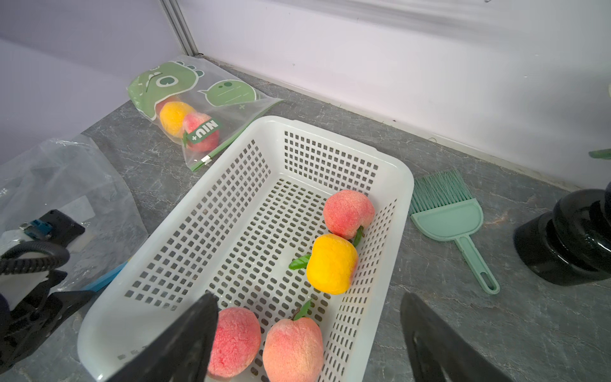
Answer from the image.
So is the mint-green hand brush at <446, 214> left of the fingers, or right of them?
right

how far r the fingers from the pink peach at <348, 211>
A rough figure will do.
9 inches

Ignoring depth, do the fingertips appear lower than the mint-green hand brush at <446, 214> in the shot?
yes

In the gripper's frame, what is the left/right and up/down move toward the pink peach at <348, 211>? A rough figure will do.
2 inches right, then 3 inches down

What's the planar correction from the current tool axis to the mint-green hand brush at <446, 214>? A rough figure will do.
9 inches right, then 5 inches down

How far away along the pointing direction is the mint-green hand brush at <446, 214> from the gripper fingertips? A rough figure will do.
10 inches

